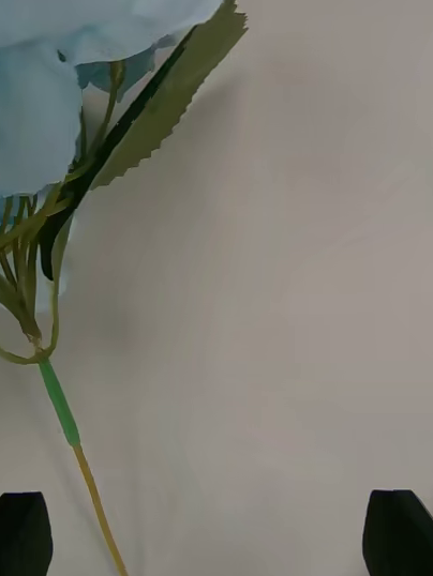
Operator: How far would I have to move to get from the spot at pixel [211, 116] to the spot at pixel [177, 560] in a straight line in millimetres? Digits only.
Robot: 210
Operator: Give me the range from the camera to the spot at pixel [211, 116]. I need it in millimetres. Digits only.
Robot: 177
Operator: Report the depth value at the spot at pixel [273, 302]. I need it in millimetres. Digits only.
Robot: 191
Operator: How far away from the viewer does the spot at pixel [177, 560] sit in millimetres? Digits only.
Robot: 205
